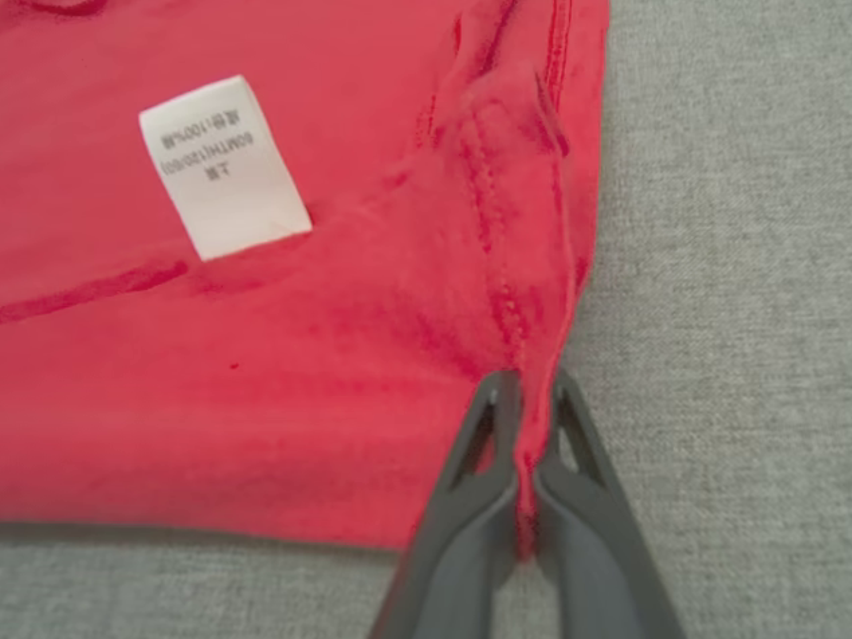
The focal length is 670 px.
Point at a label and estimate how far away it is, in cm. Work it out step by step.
Location: (224, 167)
Edges: (188, 93), (256, 244)
Apparent size = sqrt((256 - 188)^2 + (244 - 93)^2) = 166 px
Physical size ≈ 3.3 cm
Distance from the camera = focal length * physical size / apparent size = 670 * 3.3 / 166 = 13.3 cm
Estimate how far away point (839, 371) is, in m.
0.127
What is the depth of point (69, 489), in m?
0.130
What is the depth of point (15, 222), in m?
0.186
